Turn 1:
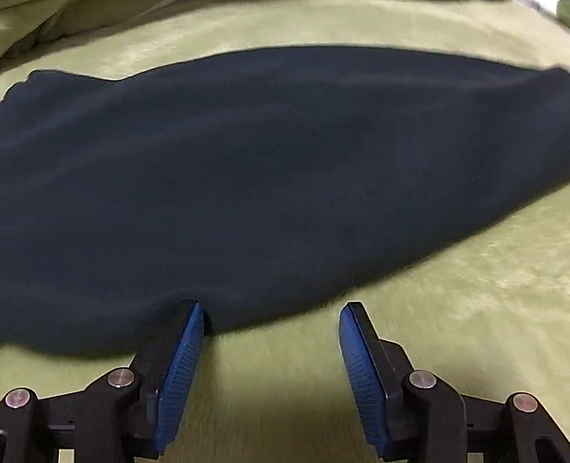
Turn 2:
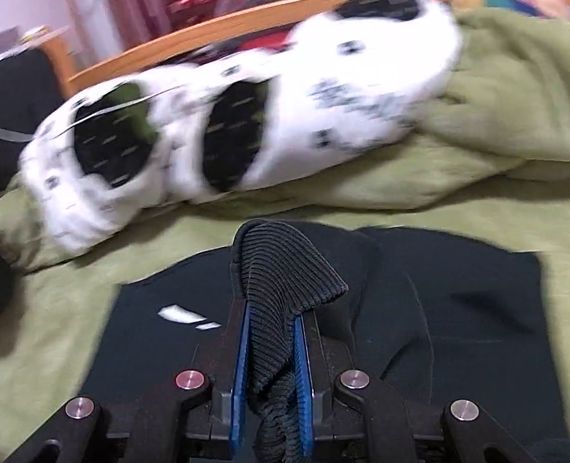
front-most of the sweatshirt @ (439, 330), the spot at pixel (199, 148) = The sweatshirt @ (439, 330)
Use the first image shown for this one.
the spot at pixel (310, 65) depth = 19.6 centimeters
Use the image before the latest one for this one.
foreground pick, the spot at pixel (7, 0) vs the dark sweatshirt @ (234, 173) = The dark sweatshirt @ (234, 173)
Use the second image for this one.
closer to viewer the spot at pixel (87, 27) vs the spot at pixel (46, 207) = The spot at pixel (46, 207)
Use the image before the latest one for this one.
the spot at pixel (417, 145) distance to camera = 14.9 centimeters
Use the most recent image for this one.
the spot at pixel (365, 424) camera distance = 6.8 centimeters
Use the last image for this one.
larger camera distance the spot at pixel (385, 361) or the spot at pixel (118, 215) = The spot at pixel (118, 215)
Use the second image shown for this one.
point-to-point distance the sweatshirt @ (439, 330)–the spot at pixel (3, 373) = 62.6 centimeters
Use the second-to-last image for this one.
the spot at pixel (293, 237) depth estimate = 13.2 centimeters
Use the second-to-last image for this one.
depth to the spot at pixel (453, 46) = 25.2 centimeters
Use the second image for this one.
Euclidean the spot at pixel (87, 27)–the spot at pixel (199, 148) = 203.6 centimeters
